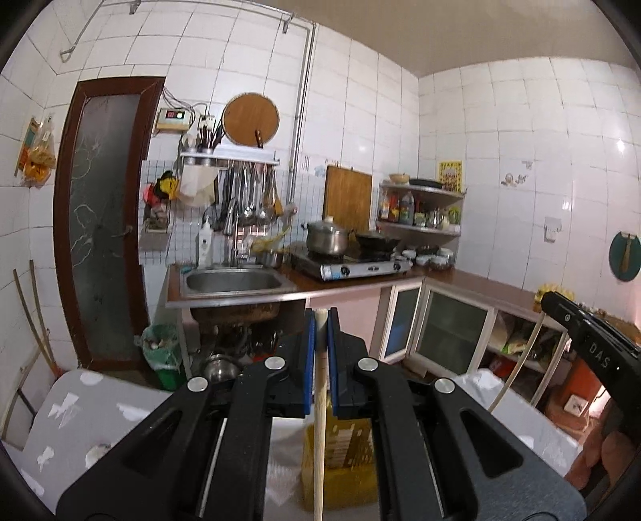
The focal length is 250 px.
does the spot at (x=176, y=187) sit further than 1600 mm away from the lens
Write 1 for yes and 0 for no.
0
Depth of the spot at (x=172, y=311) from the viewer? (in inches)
51.7 in.
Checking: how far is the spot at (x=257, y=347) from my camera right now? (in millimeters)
1419 mm.
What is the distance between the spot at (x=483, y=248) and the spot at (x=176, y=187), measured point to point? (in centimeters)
219.4 cm.
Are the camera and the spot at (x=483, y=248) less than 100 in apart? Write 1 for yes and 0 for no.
1
